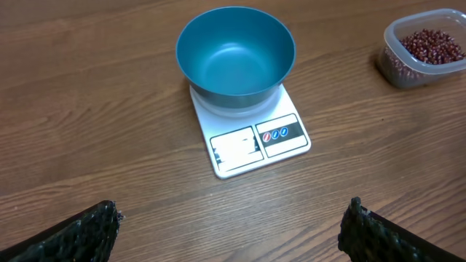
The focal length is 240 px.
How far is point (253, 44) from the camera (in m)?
0.398
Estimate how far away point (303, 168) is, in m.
0.359
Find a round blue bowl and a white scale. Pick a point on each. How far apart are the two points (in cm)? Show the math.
Round blue bowl: at (237, 46), depth ≈ 40.2 cm
White scale: at (256, 135), depth ≈ 36.1 cm
Offset across the image ≈ 15.3 cm
Depth offset = 40.2 - 36.1 = 4.1 cm
Distance = sqrt(offset across the image^2 + depth offset^2) = sqrt(15.3^2 + 4.1^2) = 15.8 cm
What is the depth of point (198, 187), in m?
0.344
